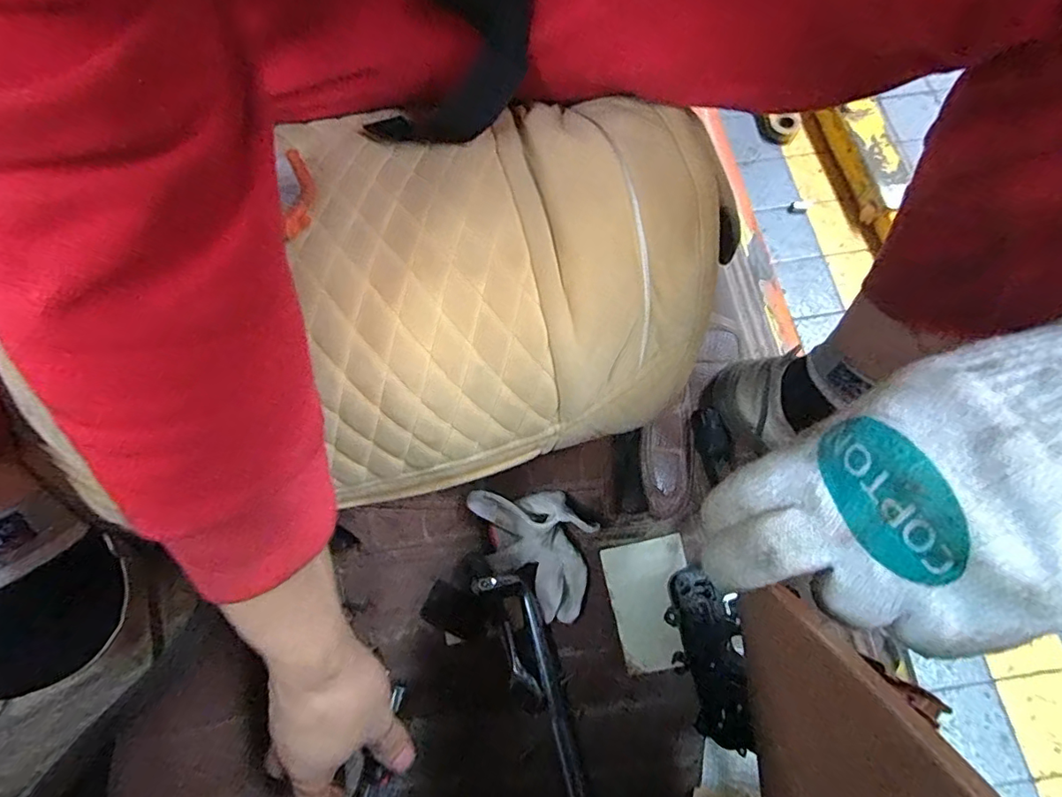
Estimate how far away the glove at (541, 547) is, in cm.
49.5
